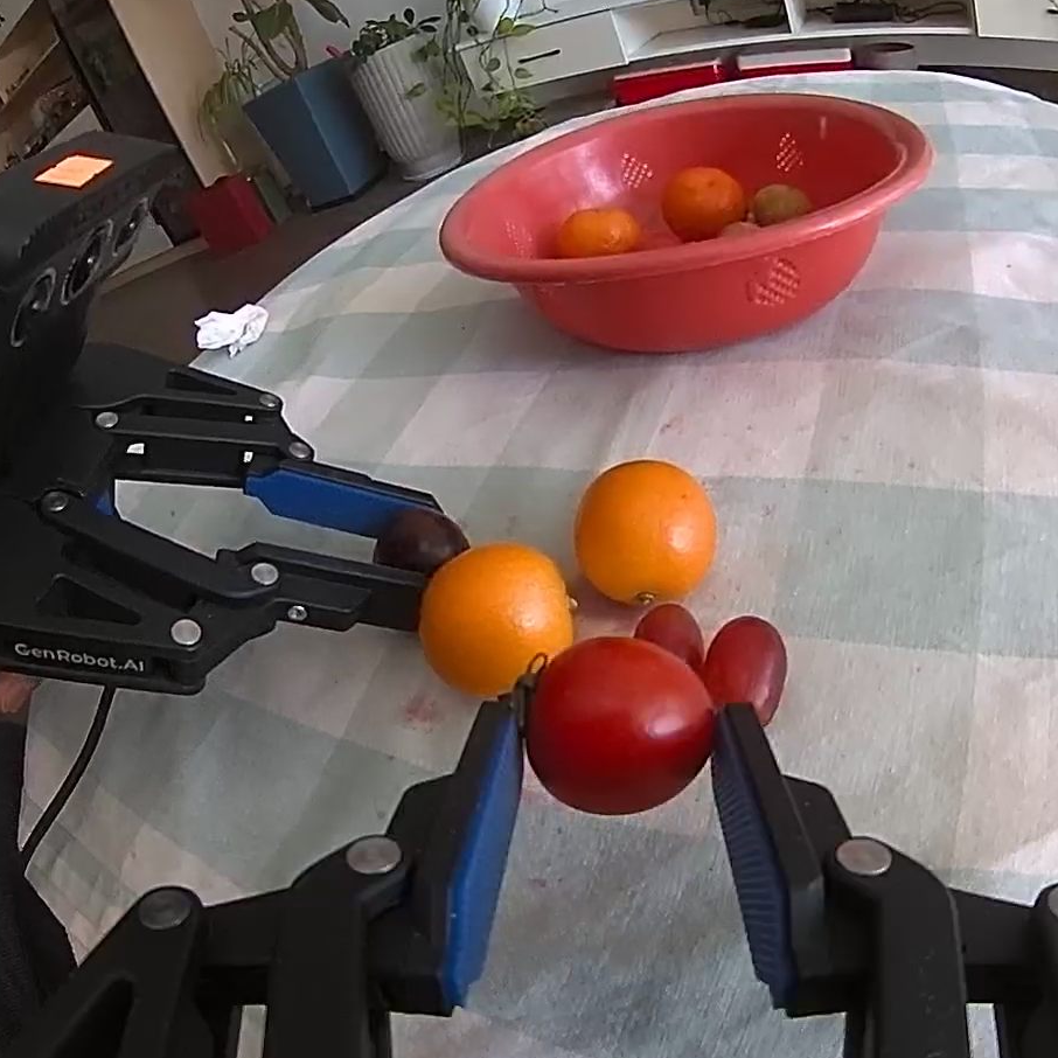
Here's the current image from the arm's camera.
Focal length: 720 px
Question: Would tapping the white tissue from the right move it closer to the middle of the image?
Answer: no

Question: If you were moving the white tissue instead, would you move it right or left, as the camera sees it, to put it dead centre?
Answer: right

Question: After a 90-degree clockwise rotation of the image, is the dark purple fruit at pixel (419,538) positioned above or below the tomato at pixel (620,718)?
Answer: above

Question: To shift the view from the tomato at pixel (620,718) toward the dark purple fruit at pixel (419,538), should the camera pan left or right?
Answer: left

Question: In pixel coordinates where y counts downward from the top row, which of the tomato at pixel (620,718) or the dark purple fruit at pixel (419,538) has the smaller y value?
Answer: the dark purple fruit

